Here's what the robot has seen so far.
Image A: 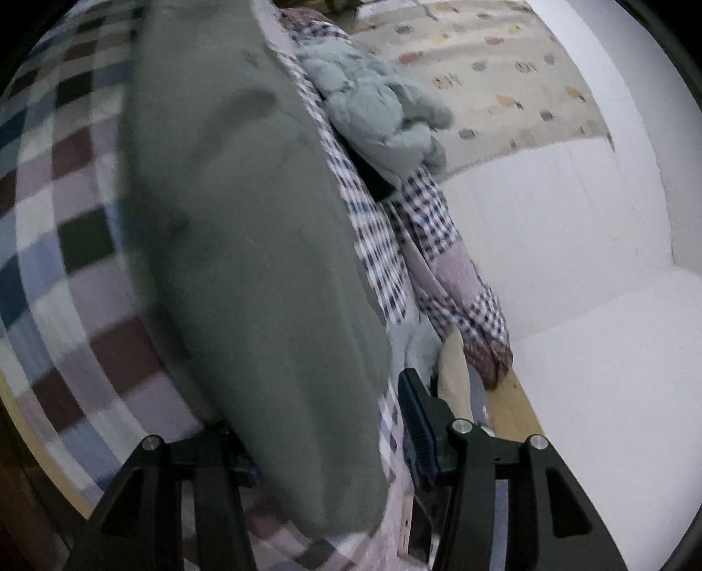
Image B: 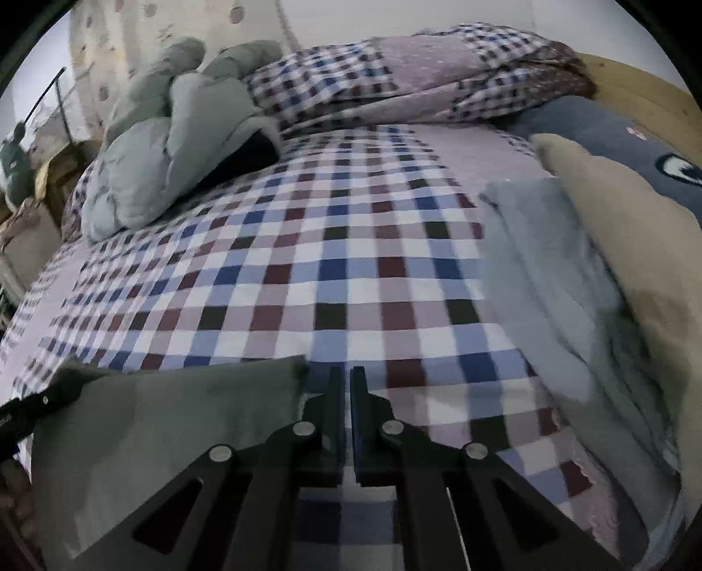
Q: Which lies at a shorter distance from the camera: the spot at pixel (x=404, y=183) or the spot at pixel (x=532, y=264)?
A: The spot at pixel (x=532, y=264).
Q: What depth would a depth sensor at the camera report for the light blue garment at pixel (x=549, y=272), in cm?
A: 15.4 centimetres.
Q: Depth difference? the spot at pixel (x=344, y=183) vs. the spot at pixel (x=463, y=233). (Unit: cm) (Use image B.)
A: 9.2 centimetres.
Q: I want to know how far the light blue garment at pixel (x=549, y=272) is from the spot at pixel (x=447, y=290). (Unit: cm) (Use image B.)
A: 8.4 centimetres.
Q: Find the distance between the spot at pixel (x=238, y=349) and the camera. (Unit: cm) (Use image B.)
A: 18.3 centimetres.
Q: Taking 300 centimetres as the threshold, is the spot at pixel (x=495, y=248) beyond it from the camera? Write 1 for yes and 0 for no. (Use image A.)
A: 0
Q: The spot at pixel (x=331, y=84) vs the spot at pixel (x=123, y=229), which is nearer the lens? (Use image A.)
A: The spot at pixel (x=123, y=229).
